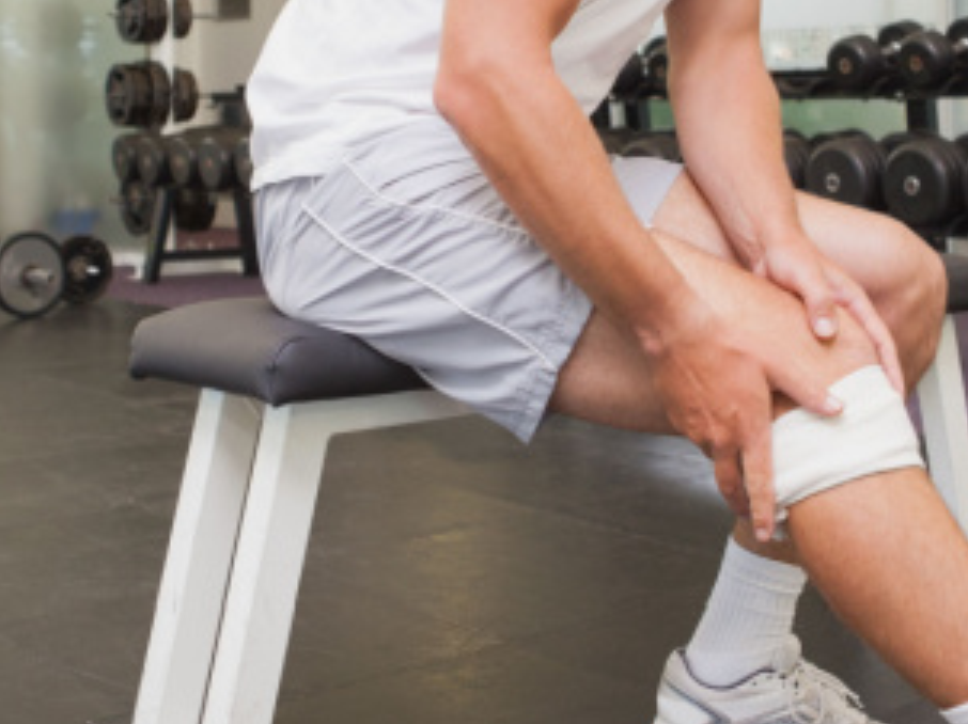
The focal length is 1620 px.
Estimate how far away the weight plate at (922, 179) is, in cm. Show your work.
Edge pixels: (924, 137), (924, 234)
Actual size ≈ 21.0 cm
Size in pixels = 234 − 137 = 97 px
Depth = focal length × actual size ÷ size in pixels = 1620 × 21.0 ÷ 97 = 350.7 cm
